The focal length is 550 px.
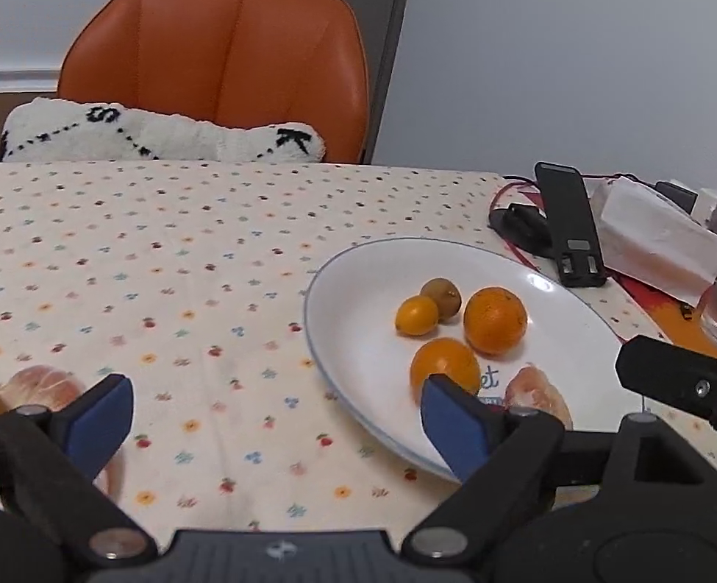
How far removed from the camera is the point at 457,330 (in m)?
0.36

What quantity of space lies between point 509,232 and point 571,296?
0.16m

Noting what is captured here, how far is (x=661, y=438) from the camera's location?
8.8 centimetres

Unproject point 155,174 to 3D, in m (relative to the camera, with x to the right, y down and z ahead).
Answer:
(-0.182, -0.106, 0.464)

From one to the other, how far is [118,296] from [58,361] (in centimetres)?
6.8

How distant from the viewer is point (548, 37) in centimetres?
113.4

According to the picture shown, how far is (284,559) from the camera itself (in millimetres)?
58

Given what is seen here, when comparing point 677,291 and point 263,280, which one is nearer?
point 263,280

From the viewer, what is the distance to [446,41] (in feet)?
4.90

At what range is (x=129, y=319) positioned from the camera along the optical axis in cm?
30.2

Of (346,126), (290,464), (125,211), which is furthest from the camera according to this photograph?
(346,126)

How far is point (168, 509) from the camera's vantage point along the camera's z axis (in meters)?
0.21

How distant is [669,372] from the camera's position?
148 millimetres

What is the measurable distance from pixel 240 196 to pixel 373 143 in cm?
154.5

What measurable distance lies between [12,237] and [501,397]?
0.35m

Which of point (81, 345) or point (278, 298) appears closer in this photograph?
point (81, 345)

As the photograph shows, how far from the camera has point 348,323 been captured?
0.32 meters

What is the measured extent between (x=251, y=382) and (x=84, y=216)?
20.9cm

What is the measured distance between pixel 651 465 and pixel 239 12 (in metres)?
0.84

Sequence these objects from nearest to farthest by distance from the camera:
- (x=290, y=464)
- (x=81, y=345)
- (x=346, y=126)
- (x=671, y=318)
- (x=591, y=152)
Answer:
1. (x=290, y=464)
2. (x=81, y=345)
3. (x=671, y=318)
4. (x=346, y=126)
5. (x=591, y=152)

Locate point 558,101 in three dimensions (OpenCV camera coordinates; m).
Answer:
(0.466, -0.419, 1.139)

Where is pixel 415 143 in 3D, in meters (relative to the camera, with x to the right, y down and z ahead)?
(0.188, -0.464, 1.690)
